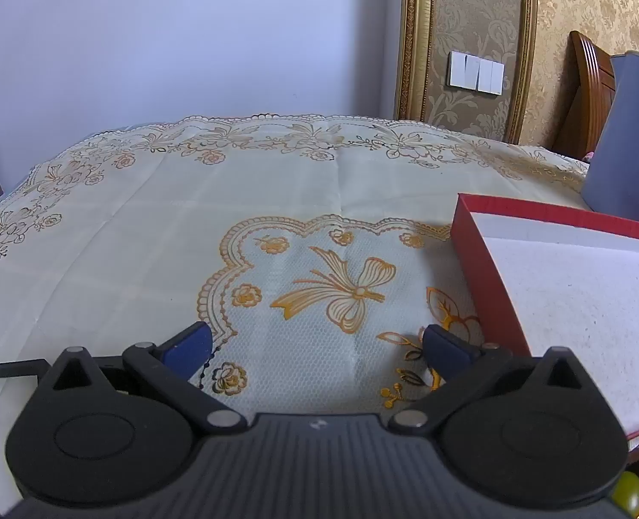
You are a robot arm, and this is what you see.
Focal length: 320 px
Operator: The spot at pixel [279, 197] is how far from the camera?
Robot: 27.0 cm
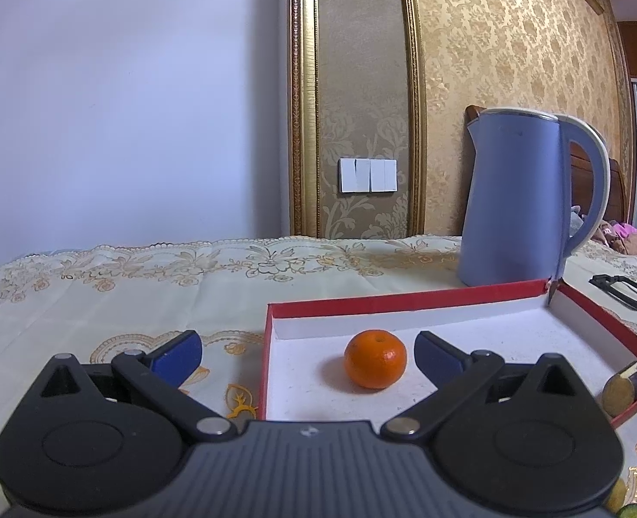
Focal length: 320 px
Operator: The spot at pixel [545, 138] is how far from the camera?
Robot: 29.1 cm
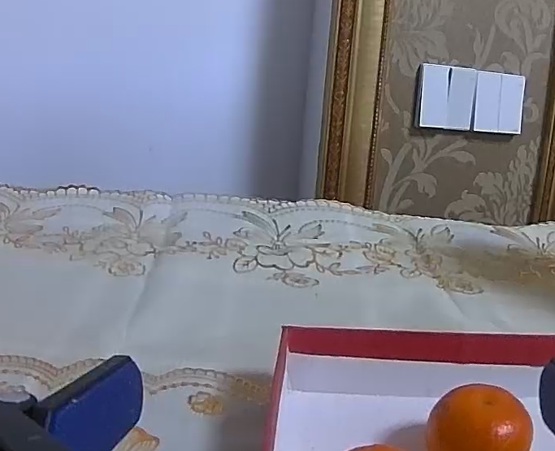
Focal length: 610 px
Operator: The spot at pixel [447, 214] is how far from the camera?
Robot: 89.4 cm
